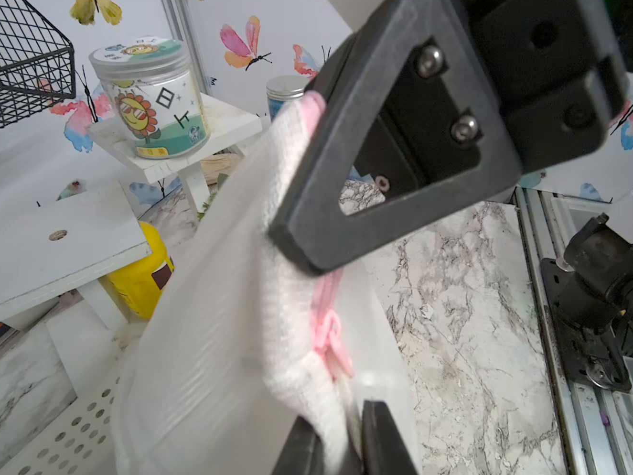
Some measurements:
**Question:** What's the distance to pixel (528, 120) from the camera position? Answer in a sentence.
**Answer:** I'd say 87 mm.

**Question:** For this image, determine the depth of pixel (564, 305). Tell me briefly.
**Answer:** 425 mm from the camera.

**Question:** Which one is closer up, pixel (99, 15) or pixel (554, 53)? Answer in a sentence.
**Answer:** It's pixel (554, 53).

**Question:** Tell me: pixel (122, 175) or pixel (229, 118), which is nearer the camera? Tell me briefly.
**Answer:** Pixel (229, 118).

**Question:** Measure the straight-line distance from pixel (528, 120) to pixel (554, 53). Tell me briefly.
**Answer:** Roughly 16 mm in a straight line.

**Question:** Can you estimate how far pixel (90, 398) is from pixel (122, 175)? Tell me briefly.
**Answer:** About 430 mm apart.

**Question:** Tell me the distance from the viewpoint to pixel (90, 398). Tell me briefly.
**Answer:** About 333 mm.

**Question:** How long would a straight line from pixel (229, 118) to pixel (564, 305) be? Answer in a sentence.
**Answer:** They're about 510 mm apart.

